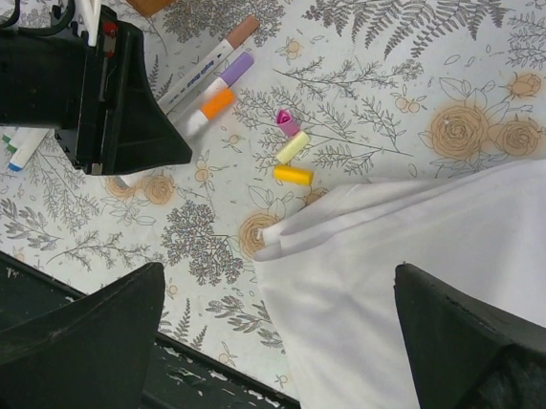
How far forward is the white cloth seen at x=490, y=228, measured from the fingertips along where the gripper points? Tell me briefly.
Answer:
Estimated 8 cm.
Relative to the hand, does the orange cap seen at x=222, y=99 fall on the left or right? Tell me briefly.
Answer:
Left, that's it.
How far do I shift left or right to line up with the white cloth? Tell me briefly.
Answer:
Roughly 13 cm right.
